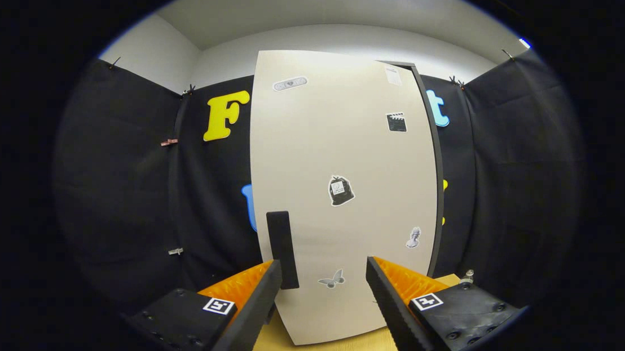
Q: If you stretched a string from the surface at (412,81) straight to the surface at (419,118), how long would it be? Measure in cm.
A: 10.6
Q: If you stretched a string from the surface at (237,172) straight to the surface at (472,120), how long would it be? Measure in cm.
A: 134.2
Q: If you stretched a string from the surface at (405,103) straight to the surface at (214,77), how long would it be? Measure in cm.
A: 121.8
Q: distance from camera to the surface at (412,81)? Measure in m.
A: 0.304
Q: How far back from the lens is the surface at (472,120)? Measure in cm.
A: 72.9
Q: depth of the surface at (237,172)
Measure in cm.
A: 82.3
